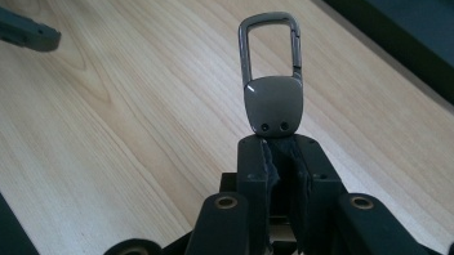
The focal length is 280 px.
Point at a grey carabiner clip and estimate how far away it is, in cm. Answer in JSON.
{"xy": [274, 99], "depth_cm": 10.0}
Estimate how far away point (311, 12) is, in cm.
25.3
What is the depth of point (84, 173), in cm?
20.7
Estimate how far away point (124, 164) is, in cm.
20.9
